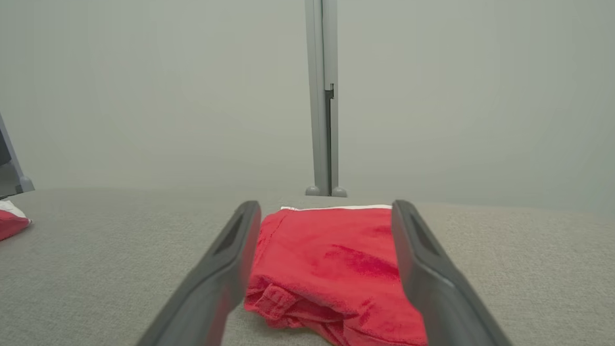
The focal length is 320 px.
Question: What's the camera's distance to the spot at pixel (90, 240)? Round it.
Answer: 40 cm.

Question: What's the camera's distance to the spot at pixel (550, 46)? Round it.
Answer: 62 cm.

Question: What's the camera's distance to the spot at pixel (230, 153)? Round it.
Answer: 89 cm.

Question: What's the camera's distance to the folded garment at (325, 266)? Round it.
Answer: 26 cm.

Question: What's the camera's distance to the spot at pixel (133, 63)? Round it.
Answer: 85 cm.

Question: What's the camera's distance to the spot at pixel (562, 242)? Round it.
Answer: 36 cm.

